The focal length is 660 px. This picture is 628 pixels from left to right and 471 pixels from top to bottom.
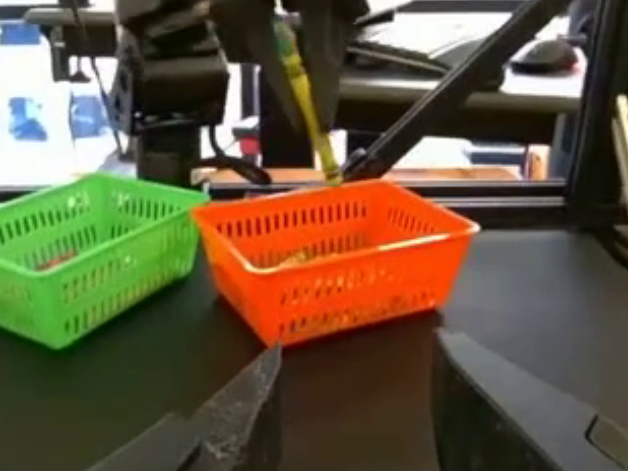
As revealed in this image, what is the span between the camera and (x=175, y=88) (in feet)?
1.68

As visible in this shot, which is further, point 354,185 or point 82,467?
point 354,185

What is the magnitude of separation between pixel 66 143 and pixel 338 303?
2902 millimetres

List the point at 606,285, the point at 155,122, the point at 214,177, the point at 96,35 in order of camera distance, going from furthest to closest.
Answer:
the point at 96,35 → the point at 214,177 → the point at 155,122 → the point at 606,285

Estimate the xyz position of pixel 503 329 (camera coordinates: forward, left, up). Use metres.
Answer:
(0.404, -0.114, -0.058)

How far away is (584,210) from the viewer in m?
0.56

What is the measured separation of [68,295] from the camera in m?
0.36

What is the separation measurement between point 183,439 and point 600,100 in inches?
20.81

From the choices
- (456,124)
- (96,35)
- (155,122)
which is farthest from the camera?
(96,35)

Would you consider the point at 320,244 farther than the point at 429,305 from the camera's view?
Yes

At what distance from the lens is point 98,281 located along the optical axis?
37.5cm

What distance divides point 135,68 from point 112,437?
0.30 meters

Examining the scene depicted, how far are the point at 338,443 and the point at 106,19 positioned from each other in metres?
0.78

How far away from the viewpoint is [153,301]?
0.42 meters

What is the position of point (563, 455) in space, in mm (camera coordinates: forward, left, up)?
(67, -25, -22)

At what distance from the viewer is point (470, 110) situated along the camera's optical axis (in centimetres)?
77.8

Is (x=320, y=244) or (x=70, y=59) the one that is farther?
(x=70, y=59)

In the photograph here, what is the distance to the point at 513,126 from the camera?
78.7cm

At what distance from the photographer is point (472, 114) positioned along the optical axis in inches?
30.62

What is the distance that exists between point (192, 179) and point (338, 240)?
149 mm

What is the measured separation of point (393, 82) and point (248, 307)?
0.54m

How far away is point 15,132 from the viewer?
2.90 m

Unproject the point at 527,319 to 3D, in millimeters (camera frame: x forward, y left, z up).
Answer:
(418, -133, -53)
